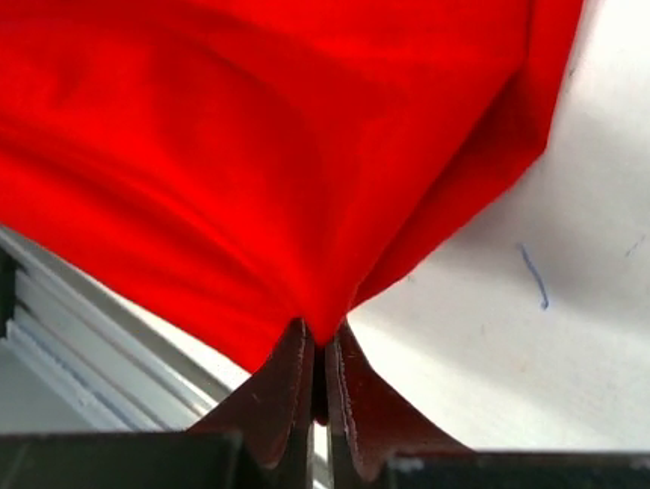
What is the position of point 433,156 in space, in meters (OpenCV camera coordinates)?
(0.032, -0.026, 0.175)

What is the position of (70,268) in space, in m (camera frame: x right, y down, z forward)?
(-0.158, 0.015, 0.368)

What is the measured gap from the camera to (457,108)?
183 millimetres

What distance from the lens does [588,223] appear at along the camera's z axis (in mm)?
190

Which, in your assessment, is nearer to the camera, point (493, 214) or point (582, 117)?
point (582, 117)

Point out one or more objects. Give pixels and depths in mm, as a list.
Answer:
- red cloth (268, 115): 205 mm

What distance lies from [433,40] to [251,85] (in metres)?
0.066

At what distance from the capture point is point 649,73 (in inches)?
6.70

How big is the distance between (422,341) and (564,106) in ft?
0.337

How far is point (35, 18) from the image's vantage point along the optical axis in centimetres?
23.3

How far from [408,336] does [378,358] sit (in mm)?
19

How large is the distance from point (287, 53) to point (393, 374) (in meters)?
0.135

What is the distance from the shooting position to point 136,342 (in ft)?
1.134

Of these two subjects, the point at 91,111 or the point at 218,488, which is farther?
the point at 91,111

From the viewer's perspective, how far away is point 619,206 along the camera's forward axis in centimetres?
18.3

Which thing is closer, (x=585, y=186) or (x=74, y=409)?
(x=585, y=186)

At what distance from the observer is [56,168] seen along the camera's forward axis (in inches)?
8.48

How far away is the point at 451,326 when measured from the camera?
0.747 feet
